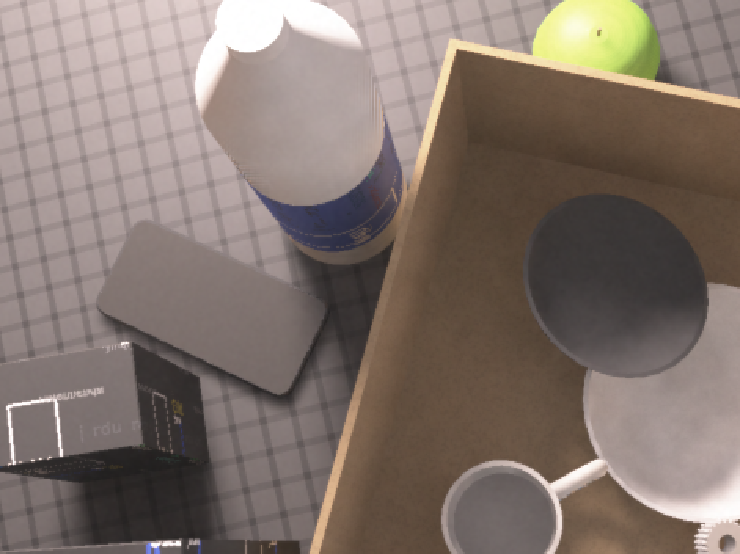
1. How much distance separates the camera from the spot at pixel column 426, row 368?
847 mm
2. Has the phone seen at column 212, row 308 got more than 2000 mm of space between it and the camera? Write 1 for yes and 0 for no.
0
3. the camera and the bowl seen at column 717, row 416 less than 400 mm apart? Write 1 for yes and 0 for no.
0
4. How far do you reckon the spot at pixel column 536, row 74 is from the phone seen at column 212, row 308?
278 mm
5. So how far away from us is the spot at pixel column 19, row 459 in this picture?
707 mm
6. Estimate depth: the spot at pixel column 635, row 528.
812 mm
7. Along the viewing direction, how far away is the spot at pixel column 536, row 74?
719 mm
